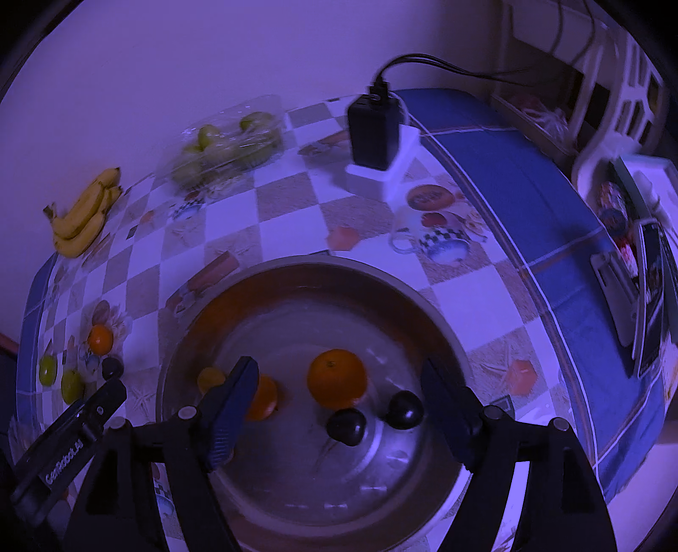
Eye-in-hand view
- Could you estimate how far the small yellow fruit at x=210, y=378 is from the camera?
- 17.8 centimetres
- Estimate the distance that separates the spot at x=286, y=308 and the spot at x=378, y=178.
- 14.8 centimetres
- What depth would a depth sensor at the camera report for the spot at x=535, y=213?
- 22.4 centimetres
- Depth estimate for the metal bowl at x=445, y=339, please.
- 15.6 centimetres
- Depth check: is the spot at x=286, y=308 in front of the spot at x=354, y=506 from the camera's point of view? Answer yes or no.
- no
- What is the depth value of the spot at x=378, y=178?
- 23.0 centimetres
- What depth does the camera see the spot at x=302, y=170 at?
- 28.9 centimetres
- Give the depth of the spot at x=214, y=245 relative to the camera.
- 25.6 centimetres
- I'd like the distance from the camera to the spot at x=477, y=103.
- 34.1 centimetres
